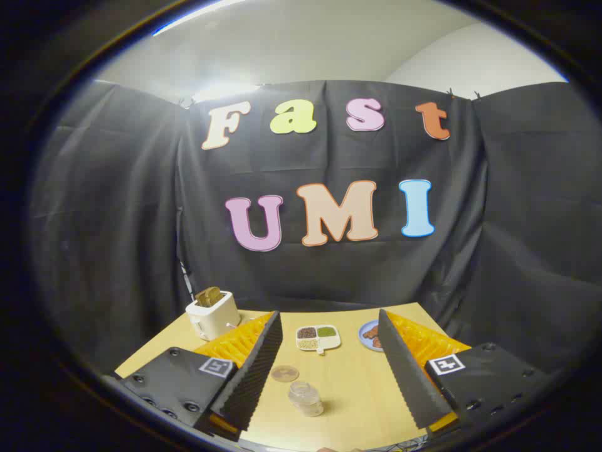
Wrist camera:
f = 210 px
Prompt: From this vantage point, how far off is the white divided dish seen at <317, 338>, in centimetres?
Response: 62.7 centimetres

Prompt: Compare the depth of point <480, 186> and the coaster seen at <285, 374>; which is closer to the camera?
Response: the coaster seen at <285, 374>

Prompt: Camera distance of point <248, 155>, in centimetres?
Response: 96.0 centimetres

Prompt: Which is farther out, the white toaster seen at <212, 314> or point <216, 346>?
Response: the white toaster seen at <212, 314>

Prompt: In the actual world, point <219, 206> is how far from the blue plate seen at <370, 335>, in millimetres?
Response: 961 millimetres

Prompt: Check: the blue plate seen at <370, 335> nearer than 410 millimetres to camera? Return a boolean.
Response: false

